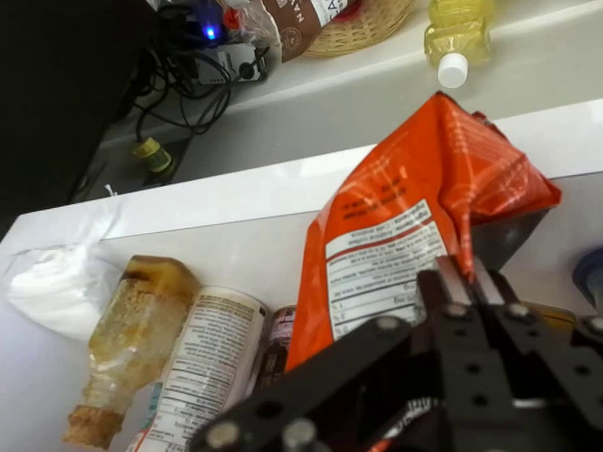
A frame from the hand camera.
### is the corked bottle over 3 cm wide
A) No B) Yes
B

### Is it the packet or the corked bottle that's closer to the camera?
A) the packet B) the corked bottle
A

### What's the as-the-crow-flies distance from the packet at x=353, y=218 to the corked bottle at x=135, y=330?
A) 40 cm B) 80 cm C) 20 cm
C

